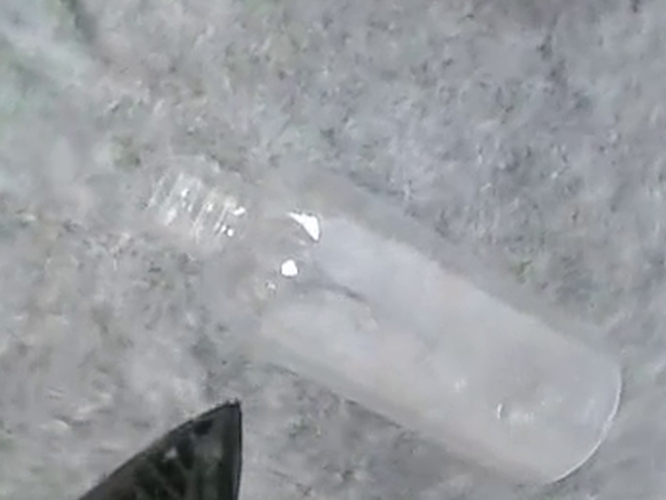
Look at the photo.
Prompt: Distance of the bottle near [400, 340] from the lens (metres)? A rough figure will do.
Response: About 0.22 m.

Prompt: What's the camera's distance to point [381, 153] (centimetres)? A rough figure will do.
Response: I'd estimate 21 cm.

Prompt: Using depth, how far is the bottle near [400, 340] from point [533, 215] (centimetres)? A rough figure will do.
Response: They're about 5 cm apart.

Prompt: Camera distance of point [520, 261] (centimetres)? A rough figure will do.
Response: Approximately 23 cm.

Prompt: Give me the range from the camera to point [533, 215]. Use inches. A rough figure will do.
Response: Roughly 9 in from the viewpoint.

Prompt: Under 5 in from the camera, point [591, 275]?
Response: no

